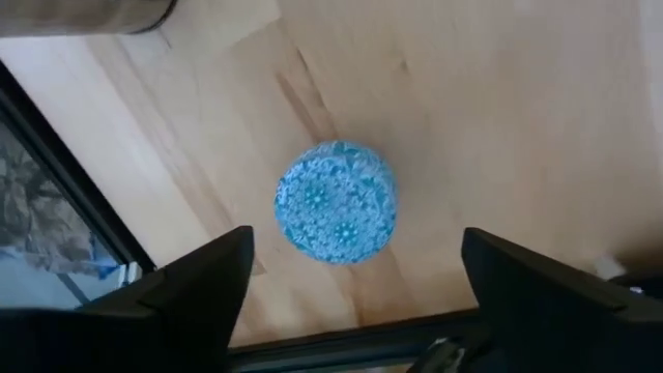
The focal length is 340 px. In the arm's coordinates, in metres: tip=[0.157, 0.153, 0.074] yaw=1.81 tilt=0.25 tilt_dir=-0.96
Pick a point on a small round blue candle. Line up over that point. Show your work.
Small round blue candle: at (336, 202)
Going straight down, the gripper lands at: (377, 185)
Error right in the image: about -0.018 m
Error up in the image: about -0.009 m
Image right, in the arm's axes = (cos(yaw), sin(yaw)) = (cos(1.81), sin(1.81)) = (-0.237, 0.972)
Image up, in the arm's axes = (-sin(yaw), cos(yaw)) = (-0.972, -0.237)
Move = error right * image right + error up * image up = -0.018 * (-0.237, 0.972) + (-0.009) * (-0.972, -0.237) = (0.013, -0.015) m
Target = tip + move = (0.157, 0.153) + (0.013, -0.015) = (0.170, 0.138) m
Distance to move = sqrt(0.013^2 + (-0.015)^2) = 0.01985 m
Lined up already (within 0.02 m)? 0.01985 < 0.02, so yes
